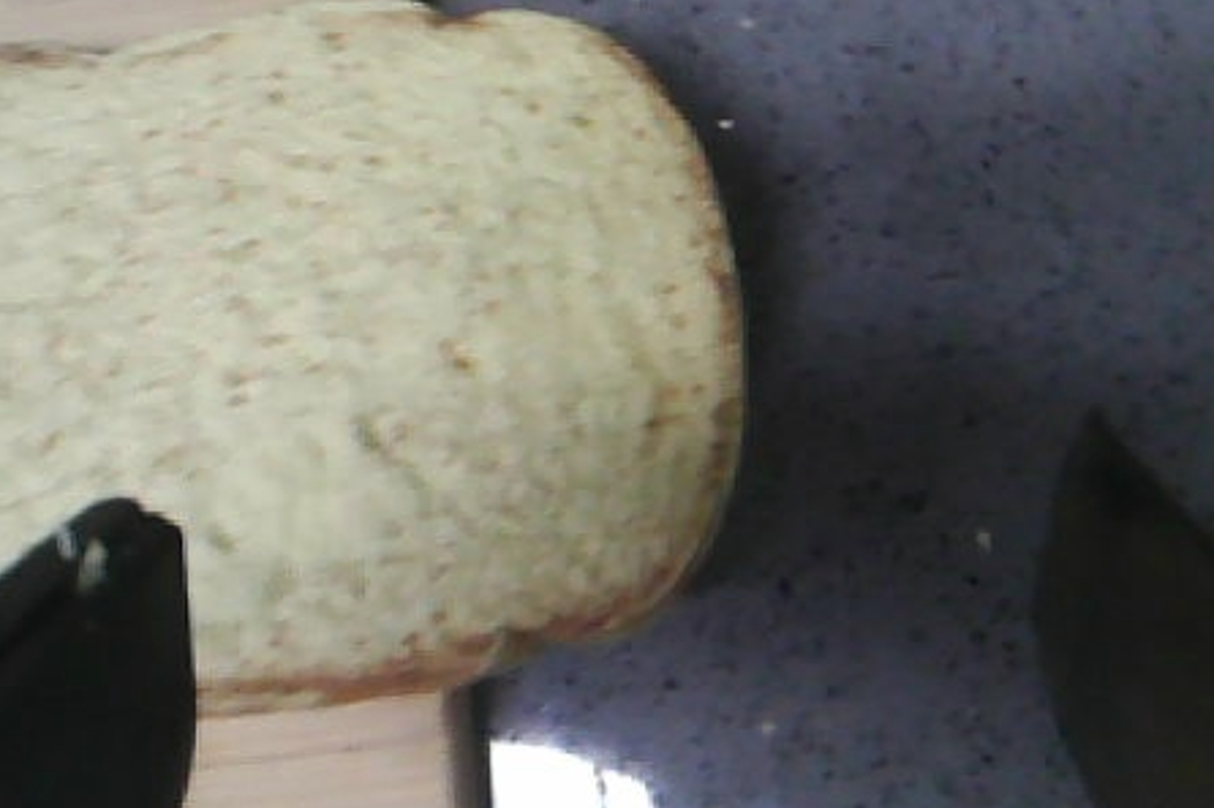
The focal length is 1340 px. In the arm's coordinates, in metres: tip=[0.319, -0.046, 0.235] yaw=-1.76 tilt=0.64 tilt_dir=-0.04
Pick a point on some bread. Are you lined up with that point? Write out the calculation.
Bread: at (355, 289)
Where the gripper would land, going straight down: (681, 590)
Offset right in the image ≈ -0.052 m
Offset up in the image ≈ 0.050 m
Image right, in the arm's axes = (cos(yaw), sin(yaw)) = (cos(-1.76), sin(-1.76)) = (-0.188, -0.982)
Image up, in the arm's axes = (-sin(yaw), cos(yaw)) = (0.982, -0.188)
Move = offset right * image right + offset up * image up = -0.052 * (-0.188, -0.982) + 0.050 * (0.982, -0.188) = (0.059, 0.042) m
Goal = tip + move = (0.319, -0.046) + (0.059, 0.042) = (0.378, -0.004) m
Distance to move = sqrt(0.059^2 + 0.042^2) = 0.072 m
Lined up (within 0.02 m)? 0.072 >= 0.02, so no
